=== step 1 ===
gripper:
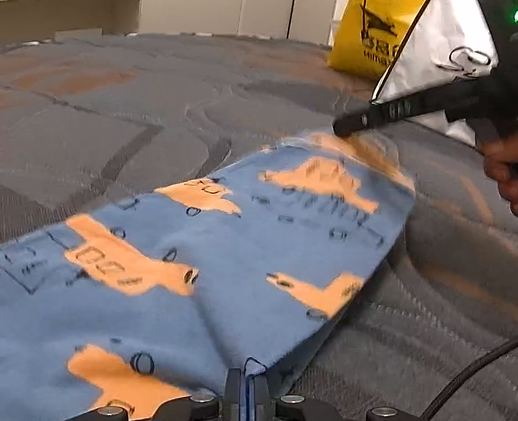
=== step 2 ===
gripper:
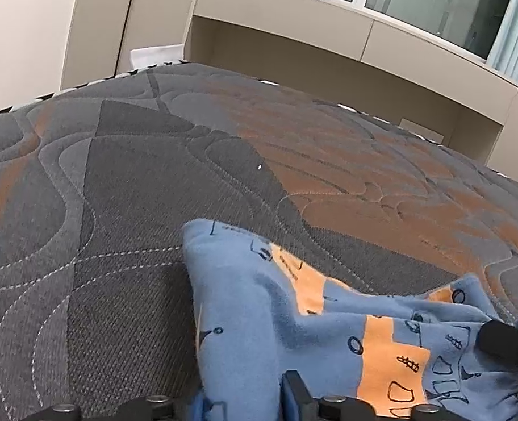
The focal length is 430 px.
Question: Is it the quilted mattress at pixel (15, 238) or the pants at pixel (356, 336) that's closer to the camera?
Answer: pants

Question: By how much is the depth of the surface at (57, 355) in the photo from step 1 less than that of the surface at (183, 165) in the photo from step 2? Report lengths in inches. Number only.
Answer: 11.0

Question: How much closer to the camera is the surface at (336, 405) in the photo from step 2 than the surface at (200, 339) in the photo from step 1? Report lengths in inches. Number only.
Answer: 3.1

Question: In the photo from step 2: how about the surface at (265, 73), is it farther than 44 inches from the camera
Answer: Yes

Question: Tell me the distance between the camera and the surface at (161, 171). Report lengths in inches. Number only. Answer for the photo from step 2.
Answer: 16.3

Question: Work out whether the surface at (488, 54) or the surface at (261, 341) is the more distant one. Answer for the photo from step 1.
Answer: surface at (488, 54)

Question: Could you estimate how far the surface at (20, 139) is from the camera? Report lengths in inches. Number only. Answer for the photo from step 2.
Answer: 15.9

